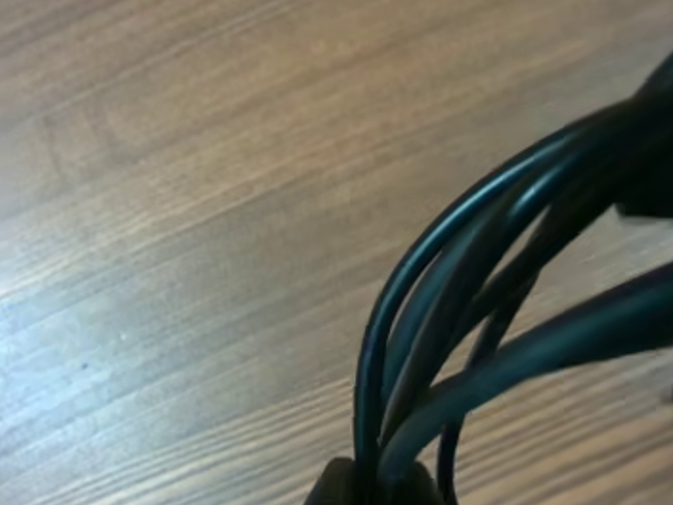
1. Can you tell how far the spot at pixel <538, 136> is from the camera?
0.390 metres
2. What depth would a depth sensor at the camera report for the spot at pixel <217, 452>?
0.382 metres
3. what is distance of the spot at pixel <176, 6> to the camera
0.412 metres
